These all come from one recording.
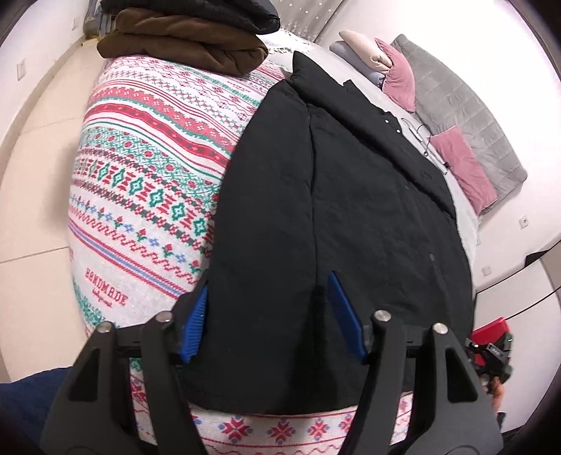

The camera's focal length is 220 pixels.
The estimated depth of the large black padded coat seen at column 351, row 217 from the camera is 20.3 centimeters.
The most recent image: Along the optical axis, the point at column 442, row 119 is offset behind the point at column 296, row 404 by 113.3 centimeters.
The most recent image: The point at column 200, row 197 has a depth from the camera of 15.3 centimeters.
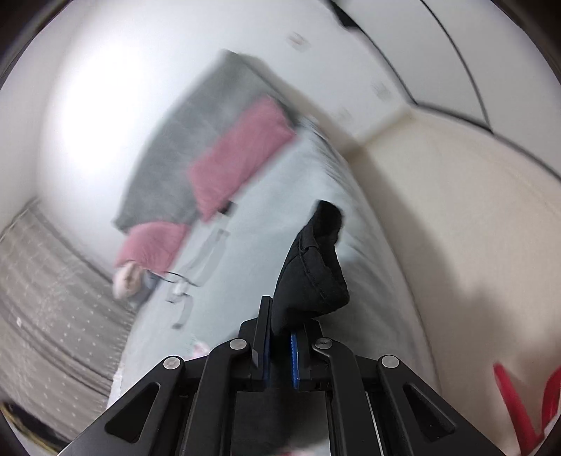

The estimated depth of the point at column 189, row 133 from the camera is 110.2 centimeters.
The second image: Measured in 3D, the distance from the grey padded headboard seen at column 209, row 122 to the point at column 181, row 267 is 82.9 centimeters.
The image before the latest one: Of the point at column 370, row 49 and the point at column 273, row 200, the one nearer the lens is the point at column 273, row 200.
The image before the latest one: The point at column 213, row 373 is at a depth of 8.3 centimeters.
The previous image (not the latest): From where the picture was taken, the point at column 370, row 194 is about 24.5 centimeters away.
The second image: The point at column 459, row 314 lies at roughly 41.7 centimeters from the camera.
